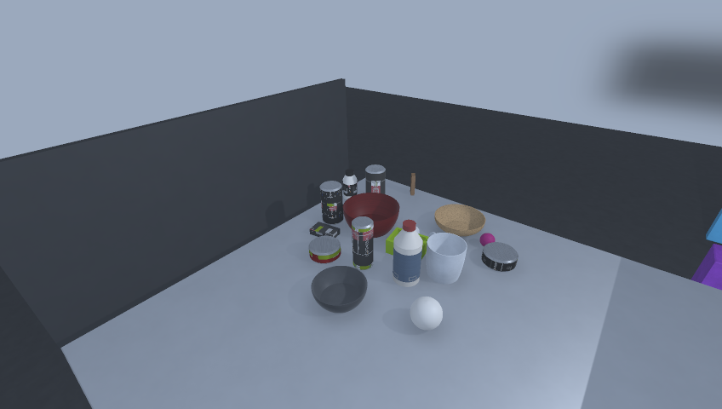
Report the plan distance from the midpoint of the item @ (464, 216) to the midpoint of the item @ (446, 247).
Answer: 209 millimetres
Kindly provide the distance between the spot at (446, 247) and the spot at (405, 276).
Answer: 144 millimetres
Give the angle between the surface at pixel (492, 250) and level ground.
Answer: 0°
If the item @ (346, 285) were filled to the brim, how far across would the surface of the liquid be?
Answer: 123 millimetres
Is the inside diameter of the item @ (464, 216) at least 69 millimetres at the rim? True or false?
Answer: true
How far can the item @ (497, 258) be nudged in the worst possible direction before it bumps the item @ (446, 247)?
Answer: 71 millimetres
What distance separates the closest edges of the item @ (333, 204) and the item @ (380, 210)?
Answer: 10 millimetres
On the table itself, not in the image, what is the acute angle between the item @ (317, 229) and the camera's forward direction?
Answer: 60°
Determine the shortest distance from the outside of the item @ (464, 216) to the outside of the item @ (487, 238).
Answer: 14 millimetres
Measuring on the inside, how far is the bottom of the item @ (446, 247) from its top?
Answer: 89 millimetres
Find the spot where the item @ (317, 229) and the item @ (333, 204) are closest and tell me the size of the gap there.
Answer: 21 millimetres
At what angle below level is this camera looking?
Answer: 31°
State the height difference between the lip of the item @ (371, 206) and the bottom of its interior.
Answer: 66 millimetres
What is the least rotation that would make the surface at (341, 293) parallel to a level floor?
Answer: 0°
